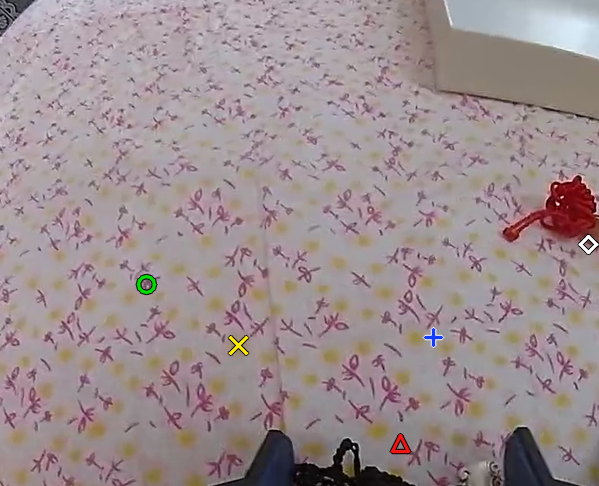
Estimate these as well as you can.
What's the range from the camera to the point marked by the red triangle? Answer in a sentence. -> The point marked by the red triangle sits 0.123 m from the camera.
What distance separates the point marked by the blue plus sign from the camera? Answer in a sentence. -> From where the picture was taken, the point marked by the blue plus sign is about 0.143 m away.
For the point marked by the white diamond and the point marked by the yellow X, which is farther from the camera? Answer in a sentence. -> Of the point marked by the white diamond and the point marked by the yellow X, the one farther from the camera is the point marked by the white diamond.
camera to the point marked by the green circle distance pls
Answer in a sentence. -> The point marked by the green circle lies at roughly 0.159 m from the camera.
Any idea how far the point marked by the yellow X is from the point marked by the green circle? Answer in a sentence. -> The Euclidean distance from the point marked by the yellow X to the point marked by the green circle measures 0.039 m.
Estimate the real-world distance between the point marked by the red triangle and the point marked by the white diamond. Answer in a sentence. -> distance from the point marked by the red triangle to the point marked by the white diamond is roughly 0.108 m
